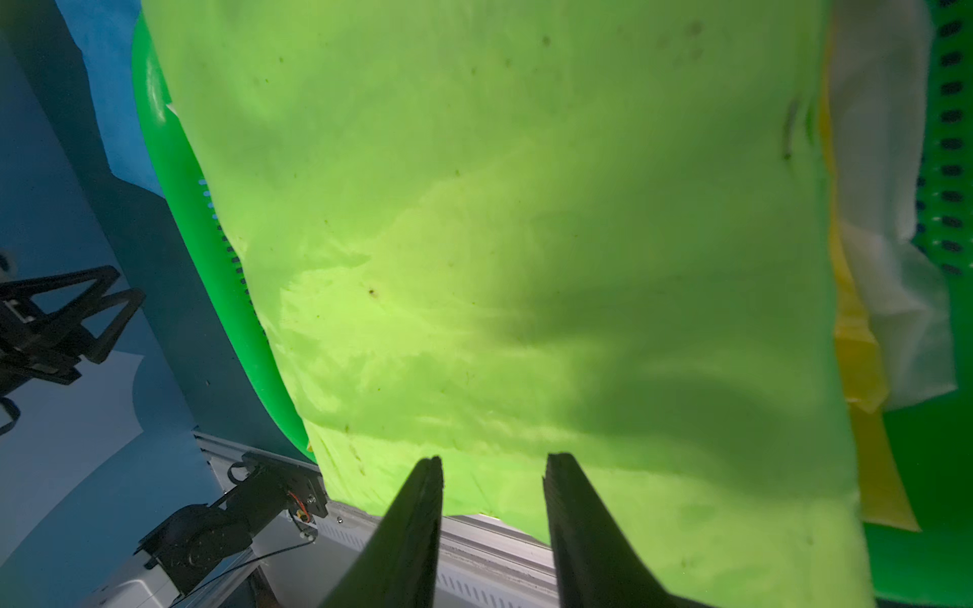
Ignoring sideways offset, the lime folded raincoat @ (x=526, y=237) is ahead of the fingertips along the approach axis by 0.030 m.
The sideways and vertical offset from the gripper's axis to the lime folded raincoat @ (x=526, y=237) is 0.006 m to the right and 0.059 m up.
